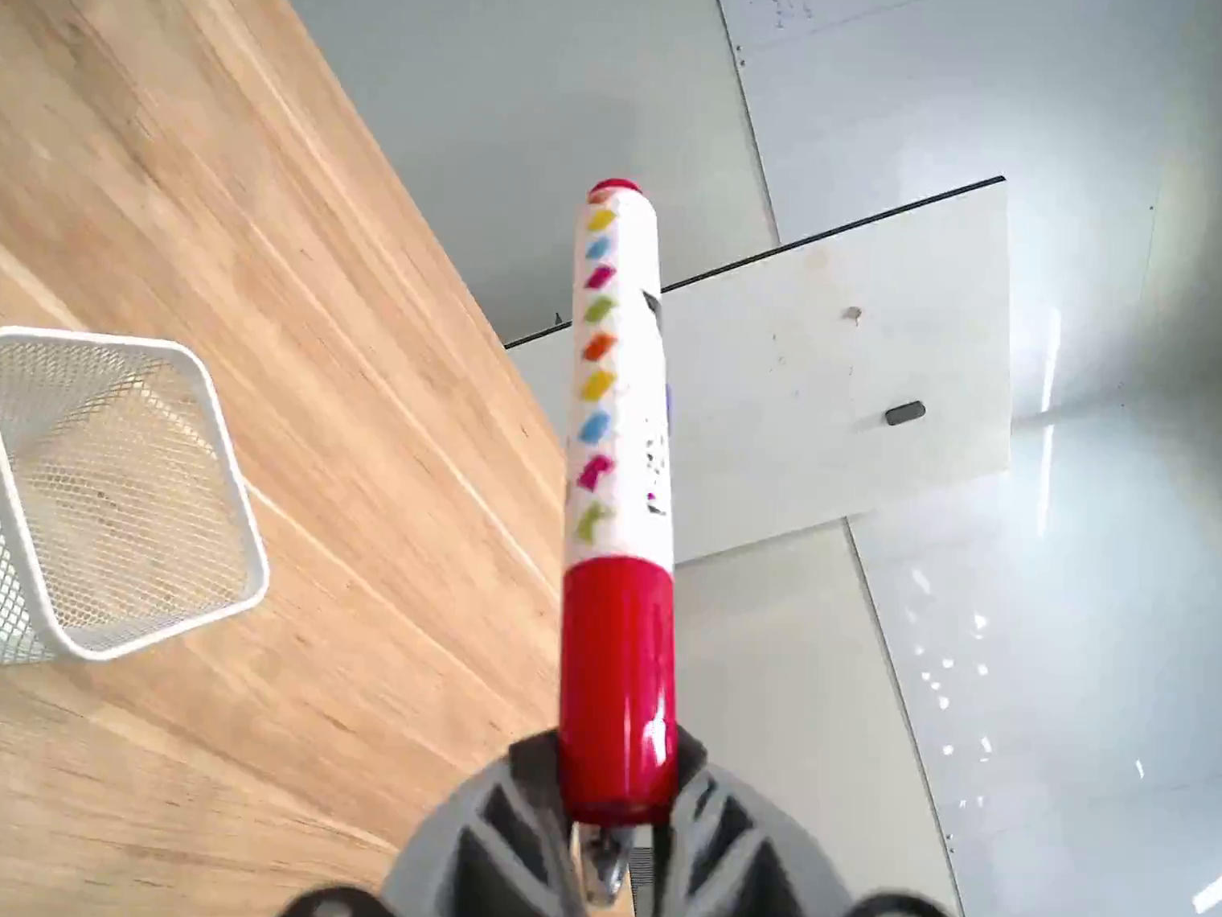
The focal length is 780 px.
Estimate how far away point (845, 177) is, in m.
2.18
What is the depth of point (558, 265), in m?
2.34
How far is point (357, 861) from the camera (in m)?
0.45
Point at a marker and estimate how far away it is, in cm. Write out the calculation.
Position in the image: (620, 489)
Edges: (566, 503), (670, 503)
Apparent size = 670 − 566 = 104 px
Physical size ≈ 1.7 cm
Depth = focal length × physical size ÷ apparent size = 780 × 1.7 ÷ 104 = 12.8 cm
